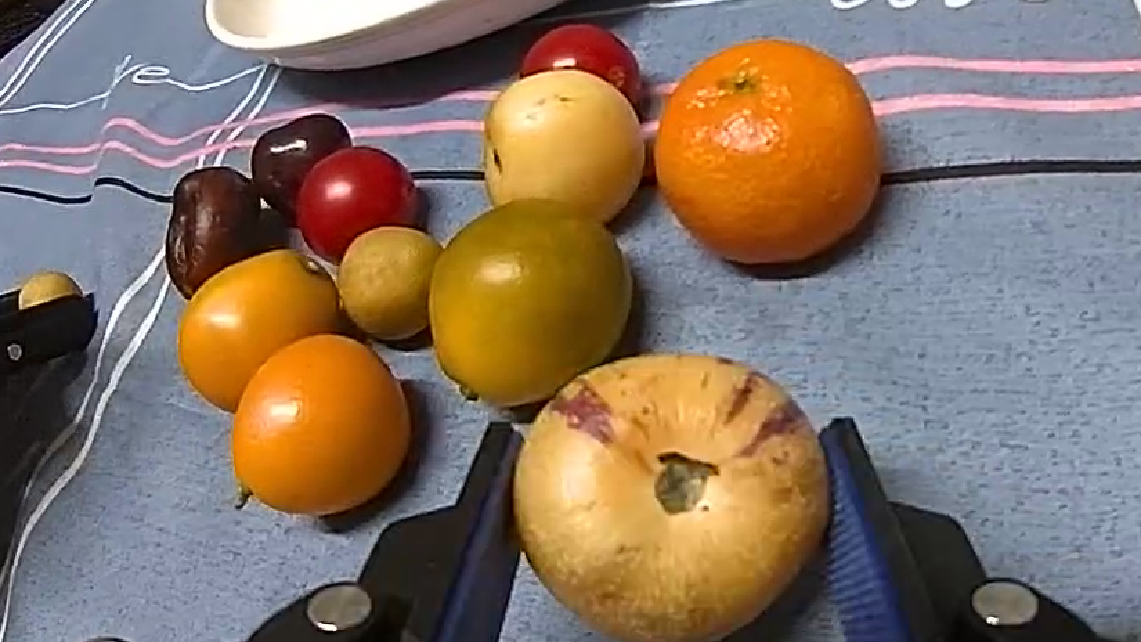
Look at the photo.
**If the photo were mistakenly rotated 180 degrees and then flipped top-to-bottom, which side of centre would the large orange @ (768, 134) be on, left or right?**
left

**Viewing this image upside down (turned, not mirrored), which side of the large orange @ (768, 134) is the pale yellow fruit @ (560, 134) on, right or left?**
right

